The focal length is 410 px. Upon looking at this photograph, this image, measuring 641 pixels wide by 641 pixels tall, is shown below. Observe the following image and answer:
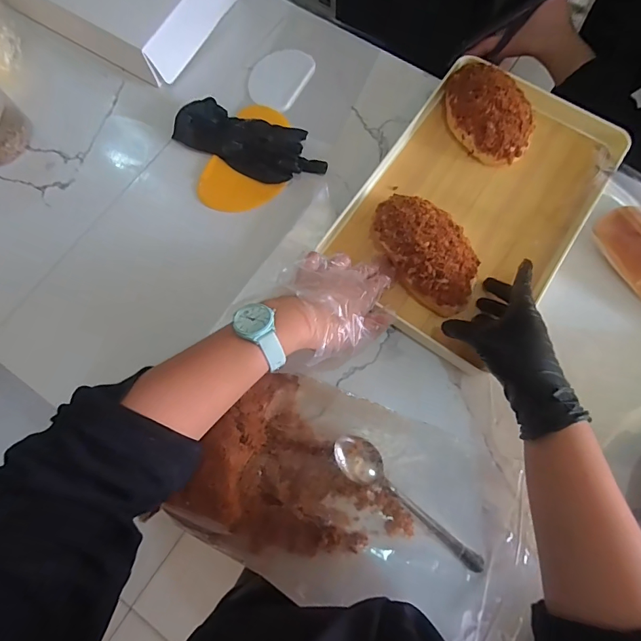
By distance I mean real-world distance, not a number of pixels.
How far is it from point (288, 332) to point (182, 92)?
41.1cm

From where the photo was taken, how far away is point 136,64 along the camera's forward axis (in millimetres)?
546

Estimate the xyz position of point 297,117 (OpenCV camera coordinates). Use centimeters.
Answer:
(-2.9, -25.9, 52.1)

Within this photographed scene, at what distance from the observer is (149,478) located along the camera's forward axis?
0.264 metres

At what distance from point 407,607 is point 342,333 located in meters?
0.199

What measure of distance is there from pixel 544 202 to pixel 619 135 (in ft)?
0.401

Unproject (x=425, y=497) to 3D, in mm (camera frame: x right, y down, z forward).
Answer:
(103, 174, 401)

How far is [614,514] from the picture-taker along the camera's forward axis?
27.6cm

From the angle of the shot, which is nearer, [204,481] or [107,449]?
[107,449]

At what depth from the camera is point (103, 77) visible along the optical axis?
21.55 inches

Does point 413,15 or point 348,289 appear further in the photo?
point 413,15

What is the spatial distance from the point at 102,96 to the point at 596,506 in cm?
69.1

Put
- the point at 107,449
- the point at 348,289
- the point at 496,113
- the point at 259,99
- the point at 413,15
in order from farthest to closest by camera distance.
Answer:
the point at 413,15, the point at 259,99, the point at 496,113, the point at 348,289, the point at 107,449

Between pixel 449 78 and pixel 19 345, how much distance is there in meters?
0.606

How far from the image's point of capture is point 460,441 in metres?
0.417

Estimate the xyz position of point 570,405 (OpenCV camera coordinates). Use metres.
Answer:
(0.187, 0.063, 0.304)

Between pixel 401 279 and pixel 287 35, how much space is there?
389mm

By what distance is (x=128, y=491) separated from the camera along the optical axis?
0.252 m

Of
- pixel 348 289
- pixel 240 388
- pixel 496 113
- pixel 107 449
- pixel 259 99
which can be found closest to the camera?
pixel 107 449

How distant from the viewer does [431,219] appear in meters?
0.429

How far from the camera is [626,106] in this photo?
77.0cm

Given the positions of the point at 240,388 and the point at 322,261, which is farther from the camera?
the point at 322,261

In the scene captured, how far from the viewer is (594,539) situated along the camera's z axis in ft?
0.905
